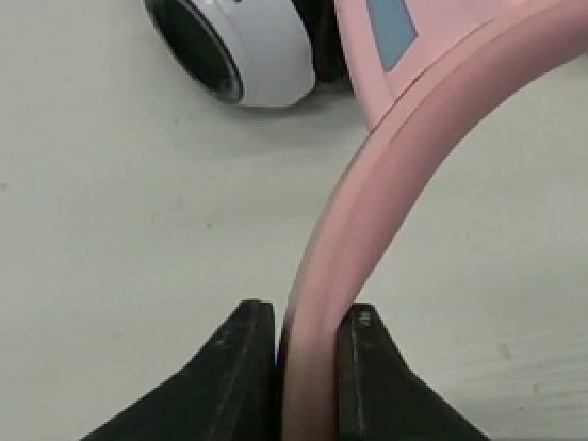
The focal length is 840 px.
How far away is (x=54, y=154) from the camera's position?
0.405 m

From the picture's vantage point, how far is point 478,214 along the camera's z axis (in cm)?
37.8

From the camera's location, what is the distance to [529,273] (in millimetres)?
365

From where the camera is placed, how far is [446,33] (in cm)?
14.0

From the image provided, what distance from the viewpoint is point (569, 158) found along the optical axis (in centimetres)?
38.7

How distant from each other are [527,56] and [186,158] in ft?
0.912

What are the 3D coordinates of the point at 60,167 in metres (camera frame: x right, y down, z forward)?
(-0.110, -0.025, 0.402)

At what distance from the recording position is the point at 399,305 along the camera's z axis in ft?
1.189

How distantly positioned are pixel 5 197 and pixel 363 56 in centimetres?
29.9

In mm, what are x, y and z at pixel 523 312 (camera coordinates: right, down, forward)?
(100, 40, 358)

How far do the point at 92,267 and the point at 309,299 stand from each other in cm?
26.9

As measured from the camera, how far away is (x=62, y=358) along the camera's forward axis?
362 mm

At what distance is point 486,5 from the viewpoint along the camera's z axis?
0.142 meters

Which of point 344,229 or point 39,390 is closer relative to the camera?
point 344,229

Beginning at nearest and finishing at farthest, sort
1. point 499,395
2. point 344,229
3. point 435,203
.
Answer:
point 344,229 < point 499,395 < point 435,203

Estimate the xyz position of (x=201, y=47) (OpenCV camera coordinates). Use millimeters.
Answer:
(-39, -74, 360)

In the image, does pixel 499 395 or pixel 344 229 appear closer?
pixel 344 229

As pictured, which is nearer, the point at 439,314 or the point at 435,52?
the point at 435,52

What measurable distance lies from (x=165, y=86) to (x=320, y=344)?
312 millimetres

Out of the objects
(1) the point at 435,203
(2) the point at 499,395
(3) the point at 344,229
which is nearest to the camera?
(3) the point at 344,229

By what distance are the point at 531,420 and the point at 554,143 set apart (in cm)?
13.3

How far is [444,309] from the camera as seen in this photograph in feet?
1.183
